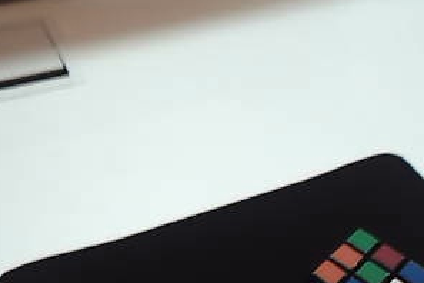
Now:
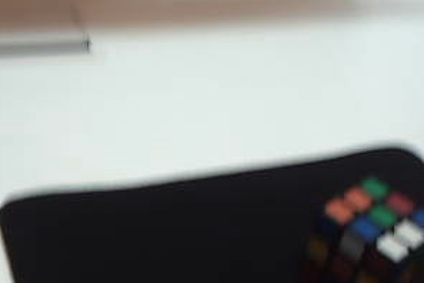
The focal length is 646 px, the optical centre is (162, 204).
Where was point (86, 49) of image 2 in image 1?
[64, 74]
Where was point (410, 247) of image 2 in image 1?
out of view
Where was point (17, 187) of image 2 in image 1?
[10, 260]
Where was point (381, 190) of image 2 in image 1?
[370, 244]
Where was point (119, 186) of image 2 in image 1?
[111, 241]
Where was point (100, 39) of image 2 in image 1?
[77, 59]
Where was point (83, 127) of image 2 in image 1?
[69, 174]
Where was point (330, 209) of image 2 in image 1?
[320, 268]
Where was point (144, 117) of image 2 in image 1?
[130, 153]
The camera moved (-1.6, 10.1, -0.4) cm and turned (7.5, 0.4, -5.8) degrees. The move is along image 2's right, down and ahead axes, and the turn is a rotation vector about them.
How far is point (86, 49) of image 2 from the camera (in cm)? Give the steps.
Match in image 1: (64, 74)
Lens distortion: small
With the camera's turn undone = (64, 74) rotated by (-7.5, -0.4, 5.8) degrees = (70, 151)
Disparity in y = 151 − 49 = 102 px
Pixels from centre = 151 − 204 = -53 px
Depth = (focal length × move down − pixels from centre × move ahead) ÷ disparity = (646 × 10.1 − (-53) × (-0.4)) ÷ 102 = (6524.6 − 21.2) ÷ 102 = 6503.4 ÷ 102 = 63.8 cm
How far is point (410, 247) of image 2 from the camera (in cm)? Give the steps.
Match in image 1: out of view, so can't triangulate
Depth by eye ≈ 38.6 cm
